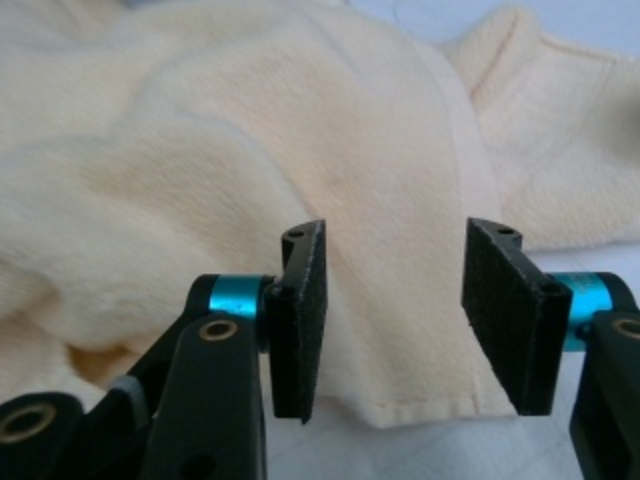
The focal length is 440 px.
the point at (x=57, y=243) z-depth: 4 inches.
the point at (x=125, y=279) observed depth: 4 inches.
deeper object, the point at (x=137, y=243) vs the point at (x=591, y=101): The point at (x=591, y=101).
